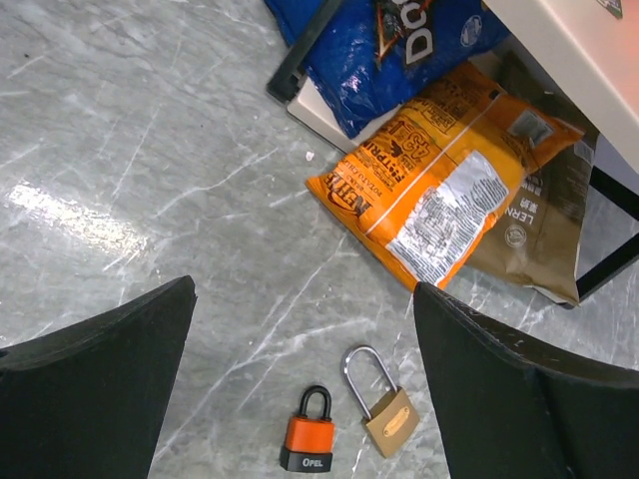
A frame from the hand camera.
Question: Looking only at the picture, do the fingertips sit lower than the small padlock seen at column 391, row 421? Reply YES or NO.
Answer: NO.

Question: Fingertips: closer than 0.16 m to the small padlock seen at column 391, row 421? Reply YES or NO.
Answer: NO.

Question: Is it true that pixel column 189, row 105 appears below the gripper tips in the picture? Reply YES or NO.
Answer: NO.

